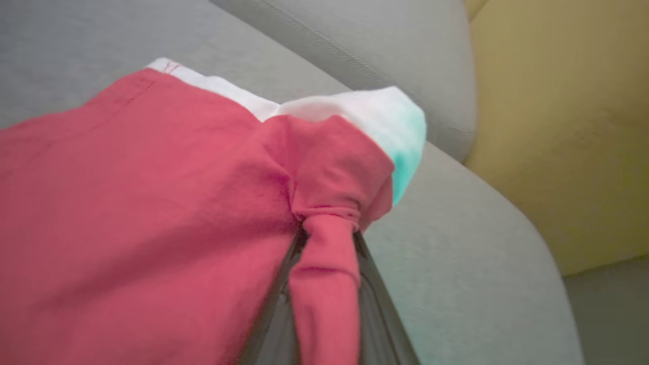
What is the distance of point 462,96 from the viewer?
0.49 metres

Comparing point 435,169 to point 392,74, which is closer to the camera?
point 435,169

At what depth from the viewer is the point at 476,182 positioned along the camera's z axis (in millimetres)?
303

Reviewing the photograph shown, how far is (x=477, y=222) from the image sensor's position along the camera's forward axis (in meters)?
0.24

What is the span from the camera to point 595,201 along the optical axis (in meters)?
0.35

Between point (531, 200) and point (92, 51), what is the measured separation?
0.54 m

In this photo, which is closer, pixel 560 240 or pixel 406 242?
pixel 406 242

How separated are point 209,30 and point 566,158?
472 mm

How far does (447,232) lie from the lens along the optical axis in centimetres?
20.9

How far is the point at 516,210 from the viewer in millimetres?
324

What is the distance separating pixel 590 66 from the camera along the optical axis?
341 millimetres

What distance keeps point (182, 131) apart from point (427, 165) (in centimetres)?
22.5

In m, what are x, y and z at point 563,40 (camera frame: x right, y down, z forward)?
(0.430, -0.293, 0.424)

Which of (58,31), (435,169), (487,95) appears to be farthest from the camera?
(487,95)

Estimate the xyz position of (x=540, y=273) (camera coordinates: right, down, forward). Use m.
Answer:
(0.229, 0.075, 0.258)

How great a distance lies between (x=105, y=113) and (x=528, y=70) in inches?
25.64

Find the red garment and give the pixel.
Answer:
(152,203)

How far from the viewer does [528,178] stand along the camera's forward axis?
38.5cm
